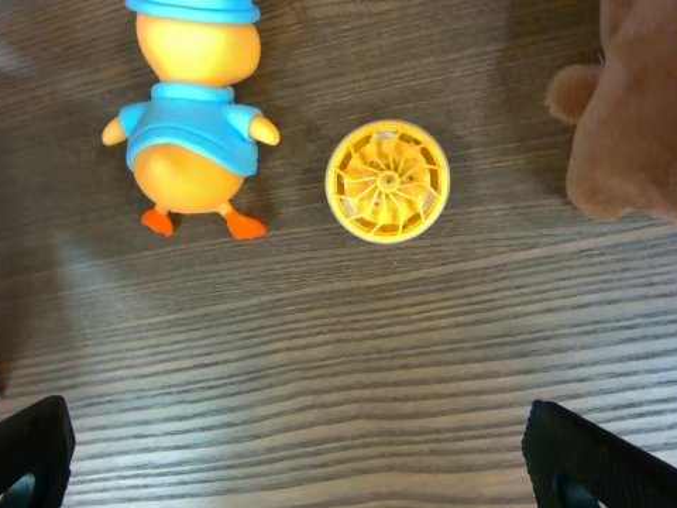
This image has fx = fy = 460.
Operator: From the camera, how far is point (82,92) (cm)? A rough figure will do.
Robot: 22cm
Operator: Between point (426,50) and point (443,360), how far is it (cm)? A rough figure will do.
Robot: 15cm
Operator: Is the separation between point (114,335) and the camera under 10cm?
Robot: no
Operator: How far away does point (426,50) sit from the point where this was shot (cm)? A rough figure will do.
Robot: 21cm
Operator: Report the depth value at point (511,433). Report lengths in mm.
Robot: 232mm
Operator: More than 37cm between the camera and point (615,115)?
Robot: no
